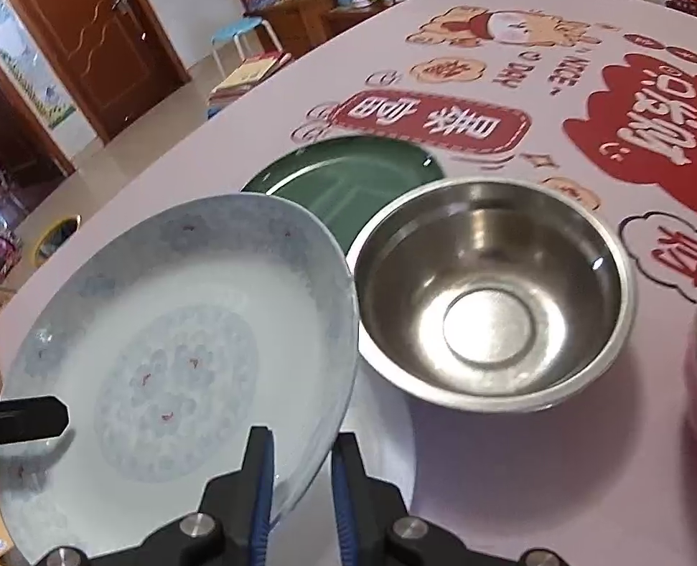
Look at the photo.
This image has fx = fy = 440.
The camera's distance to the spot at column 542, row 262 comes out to 244 millimeters.
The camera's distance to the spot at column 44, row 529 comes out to 124 millimeters.
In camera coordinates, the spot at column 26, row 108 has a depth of 2369 millimeters.
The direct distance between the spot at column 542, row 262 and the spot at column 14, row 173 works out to 4281 millimeters.
